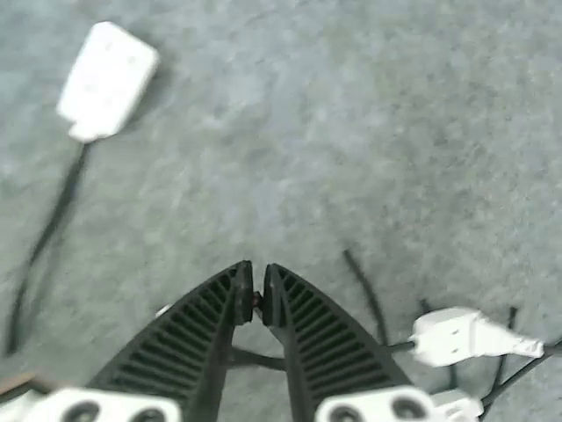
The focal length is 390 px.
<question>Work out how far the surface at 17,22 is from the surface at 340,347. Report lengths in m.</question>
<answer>0.226 meters</answer>
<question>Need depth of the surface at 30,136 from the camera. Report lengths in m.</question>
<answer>0.210 meters</answer>
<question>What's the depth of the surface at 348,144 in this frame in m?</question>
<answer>0.252 meters</answer>
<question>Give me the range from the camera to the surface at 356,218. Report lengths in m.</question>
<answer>0.260 meters</answer>
